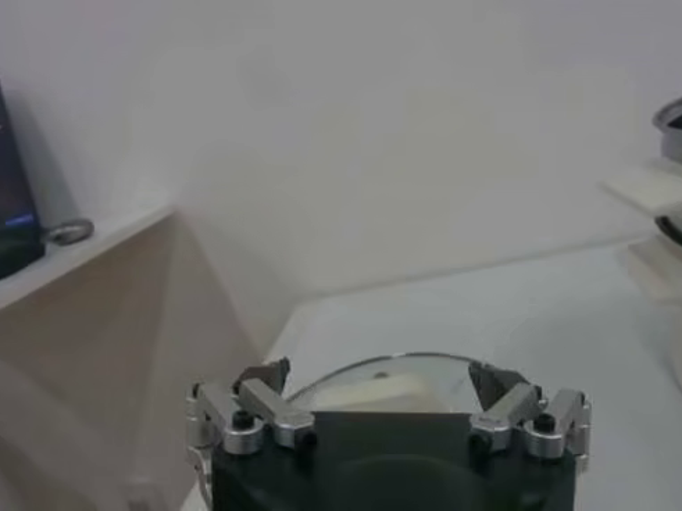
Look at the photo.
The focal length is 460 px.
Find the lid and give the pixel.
<382, 382>
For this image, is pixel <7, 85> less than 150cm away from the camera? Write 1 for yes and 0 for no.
1
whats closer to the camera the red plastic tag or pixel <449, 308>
Can't see any red plastic tag
